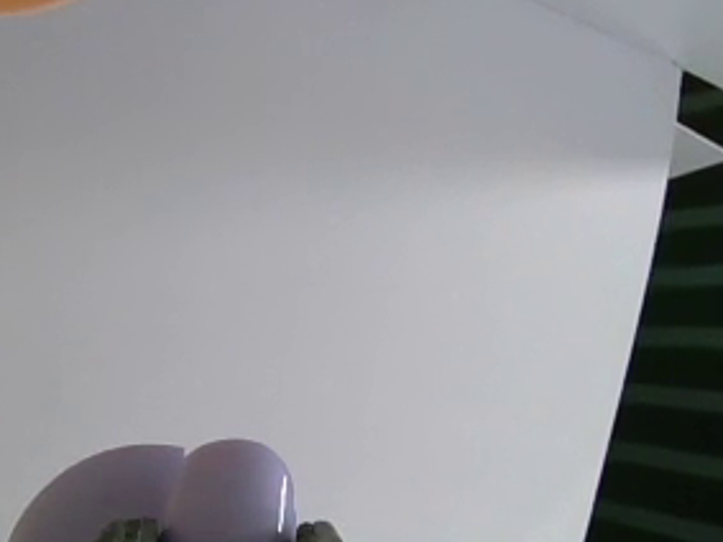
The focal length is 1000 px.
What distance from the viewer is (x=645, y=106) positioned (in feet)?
3.426

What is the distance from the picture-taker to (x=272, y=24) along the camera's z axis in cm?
83.4

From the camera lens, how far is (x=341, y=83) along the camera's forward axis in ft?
2.836

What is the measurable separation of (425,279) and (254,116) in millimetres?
212

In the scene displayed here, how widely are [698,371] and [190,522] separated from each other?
2.493 meters

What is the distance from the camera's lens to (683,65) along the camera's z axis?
1.036 metres

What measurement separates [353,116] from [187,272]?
205mm

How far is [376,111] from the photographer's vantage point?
0.882 meters

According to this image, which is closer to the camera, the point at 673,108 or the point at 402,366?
the point at 402,366

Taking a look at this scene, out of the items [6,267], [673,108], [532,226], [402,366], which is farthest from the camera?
[673,108]

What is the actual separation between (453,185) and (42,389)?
0.412 meters

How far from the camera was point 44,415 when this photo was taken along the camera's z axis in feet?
2.346

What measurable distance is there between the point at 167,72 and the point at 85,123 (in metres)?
0.080

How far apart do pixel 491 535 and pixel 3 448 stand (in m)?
0.463

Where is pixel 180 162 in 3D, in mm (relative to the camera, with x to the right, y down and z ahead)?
(-144, -84, 784)

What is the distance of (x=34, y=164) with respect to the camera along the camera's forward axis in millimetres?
724

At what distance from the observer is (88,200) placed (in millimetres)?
743

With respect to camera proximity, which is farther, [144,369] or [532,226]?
[532,226]

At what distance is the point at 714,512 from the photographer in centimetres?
234.6

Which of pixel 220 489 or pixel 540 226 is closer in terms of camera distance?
pixel 220 489

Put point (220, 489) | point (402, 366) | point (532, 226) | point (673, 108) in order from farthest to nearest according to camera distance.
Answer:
point (673, 108), point (532, 226), point (402, 366), point (220, 489)

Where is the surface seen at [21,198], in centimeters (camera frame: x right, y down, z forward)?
(-24.9, -5.3, 71.7)

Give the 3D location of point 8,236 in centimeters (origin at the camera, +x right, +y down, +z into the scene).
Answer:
(-25.7, -2.5, 71.0)
